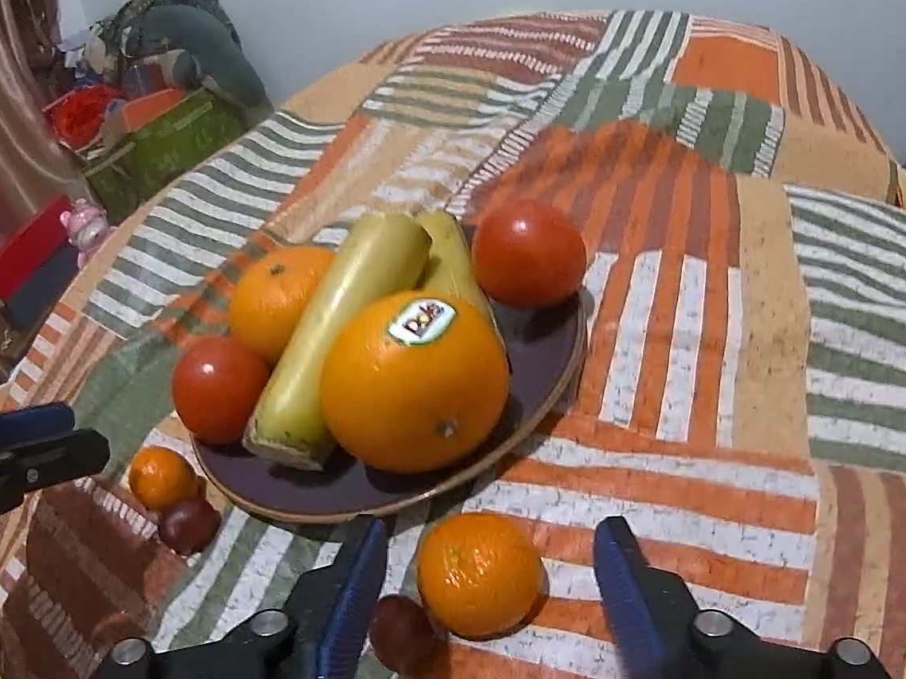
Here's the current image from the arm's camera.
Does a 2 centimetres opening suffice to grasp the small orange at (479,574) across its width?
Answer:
no
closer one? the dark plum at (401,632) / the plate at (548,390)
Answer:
the dark plum
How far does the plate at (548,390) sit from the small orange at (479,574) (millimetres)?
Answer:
77 millimetres
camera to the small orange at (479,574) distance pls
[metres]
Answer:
0.128 metres
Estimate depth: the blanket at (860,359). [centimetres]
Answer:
17.9 centimetres
